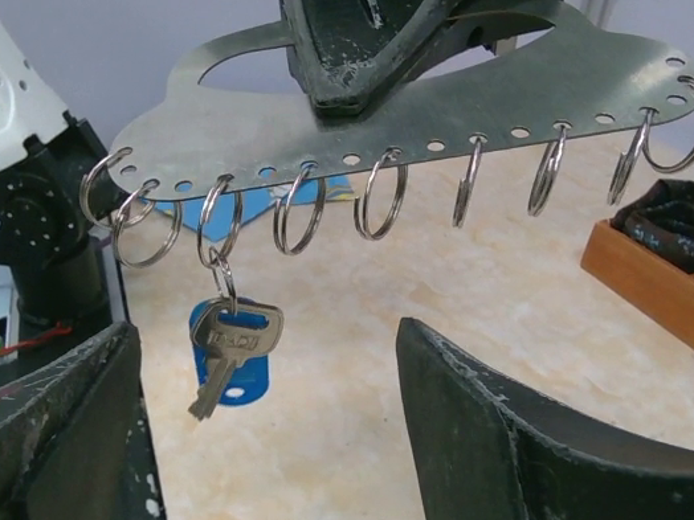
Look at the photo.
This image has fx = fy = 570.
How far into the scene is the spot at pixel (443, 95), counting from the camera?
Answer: 15.0 centimetres
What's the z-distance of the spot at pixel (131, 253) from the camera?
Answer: 52.5 centimetres
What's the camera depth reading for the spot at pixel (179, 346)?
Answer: 43.2 centimetres
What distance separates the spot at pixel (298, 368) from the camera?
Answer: 42.2 centimetres
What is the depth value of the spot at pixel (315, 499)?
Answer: 33.7 centimetres
